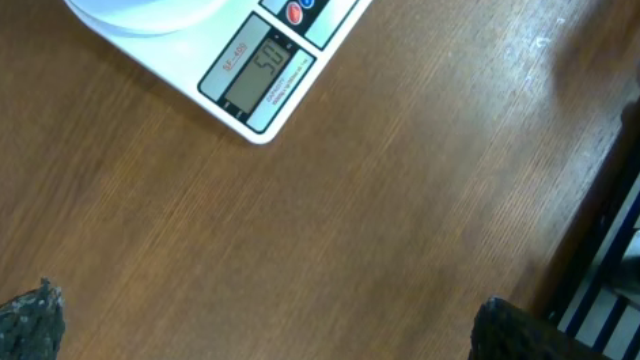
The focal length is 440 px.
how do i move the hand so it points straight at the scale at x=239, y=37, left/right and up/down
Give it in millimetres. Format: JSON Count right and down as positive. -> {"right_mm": -24, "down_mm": -16}
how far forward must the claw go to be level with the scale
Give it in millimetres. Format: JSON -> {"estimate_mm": 240}
